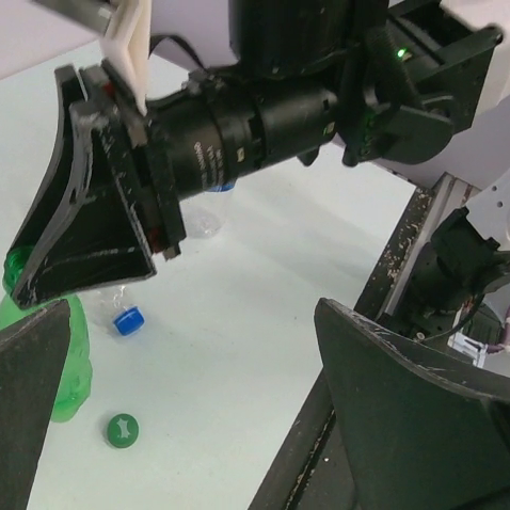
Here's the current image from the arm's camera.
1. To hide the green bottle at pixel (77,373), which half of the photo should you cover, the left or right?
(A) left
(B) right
(A) left
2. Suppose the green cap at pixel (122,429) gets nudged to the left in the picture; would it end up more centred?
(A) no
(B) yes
(A) no
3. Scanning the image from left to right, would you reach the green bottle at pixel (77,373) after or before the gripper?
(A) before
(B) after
(A) before
